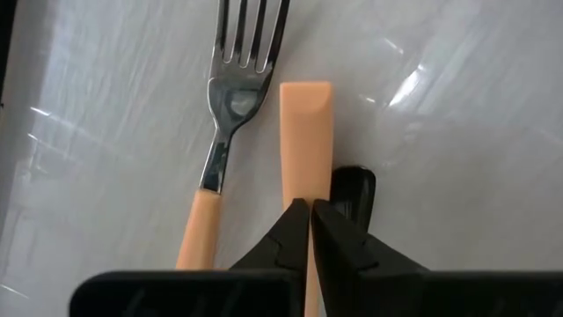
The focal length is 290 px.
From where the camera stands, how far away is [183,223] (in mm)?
117

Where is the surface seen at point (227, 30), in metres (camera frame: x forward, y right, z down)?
(0.092, -0.018, -0.042)

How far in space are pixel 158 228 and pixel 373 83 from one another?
0.333 ft

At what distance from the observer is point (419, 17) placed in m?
0.09

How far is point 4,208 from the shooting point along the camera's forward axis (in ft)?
0.40

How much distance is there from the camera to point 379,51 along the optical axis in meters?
0.09

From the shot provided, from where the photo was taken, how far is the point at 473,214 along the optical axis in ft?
0.35

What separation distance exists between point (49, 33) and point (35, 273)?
0.362ft

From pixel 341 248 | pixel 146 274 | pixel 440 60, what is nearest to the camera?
pixel 146 274

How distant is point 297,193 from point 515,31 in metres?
0.08

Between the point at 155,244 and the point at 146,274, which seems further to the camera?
the point at 155,244

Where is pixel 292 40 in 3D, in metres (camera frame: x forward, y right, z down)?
(0.091, 0.003, -0.038)

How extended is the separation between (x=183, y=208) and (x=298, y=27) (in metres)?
0.08

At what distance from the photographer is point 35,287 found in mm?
137

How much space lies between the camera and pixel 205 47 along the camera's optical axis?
0.09m

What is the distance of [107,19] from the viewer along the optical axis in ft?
0.31

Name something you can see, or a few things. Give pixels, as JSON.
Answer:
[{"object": "orange handle", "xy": [305, 132]}]

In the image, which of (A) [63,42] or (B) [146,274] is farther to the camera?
(A) [63,42]
